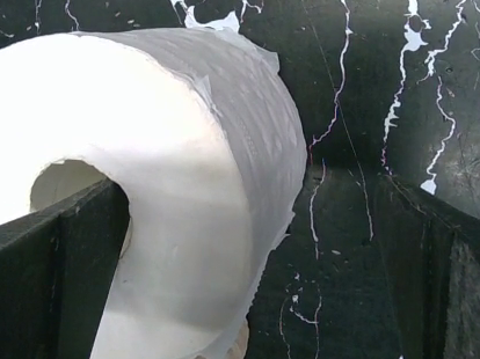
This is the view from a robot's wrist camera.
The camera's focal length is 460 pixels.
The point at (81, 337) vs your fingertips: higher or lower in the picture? Lower
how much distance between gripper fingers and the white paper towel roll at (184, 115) Roughly 3.8 cm
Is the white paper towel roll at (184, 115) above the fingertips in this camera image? Yes
